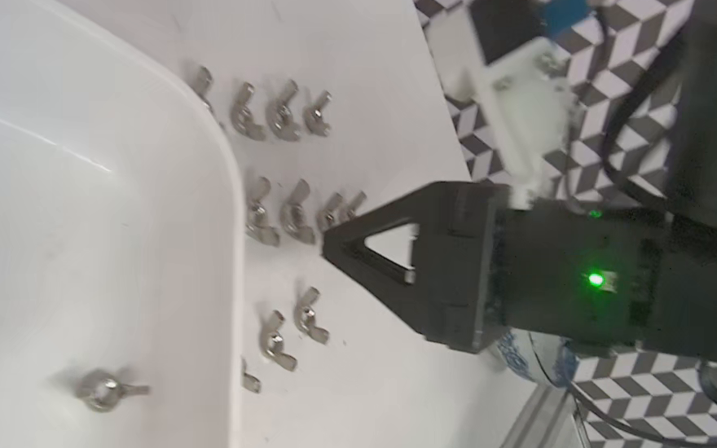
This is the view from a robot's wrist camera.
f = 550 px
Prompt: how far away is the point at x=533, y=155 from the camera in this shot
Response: 26.8 cm

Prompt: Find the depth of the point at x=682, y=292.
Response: 21.9 cm

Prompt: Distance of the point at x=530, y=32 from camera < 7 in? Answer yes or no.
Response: no

